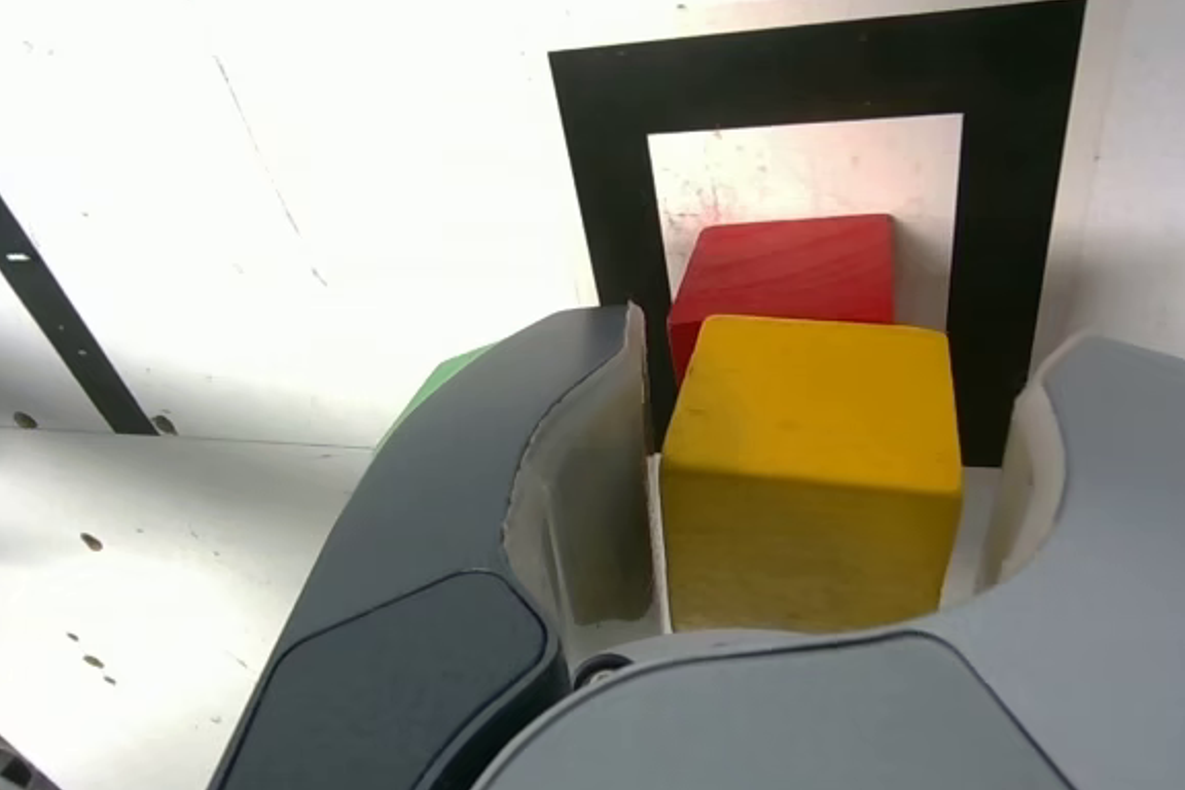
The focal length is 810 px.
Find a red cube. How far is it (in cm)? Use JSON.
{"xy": [791, 270], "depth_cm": 15.5}
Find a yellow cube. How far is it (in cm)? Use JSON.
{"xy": [815, 468], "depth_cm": 10.9}
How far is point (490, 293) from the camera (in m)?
0.202
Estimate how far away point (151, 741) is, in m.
0.455
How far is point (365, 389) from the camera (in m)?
0.234
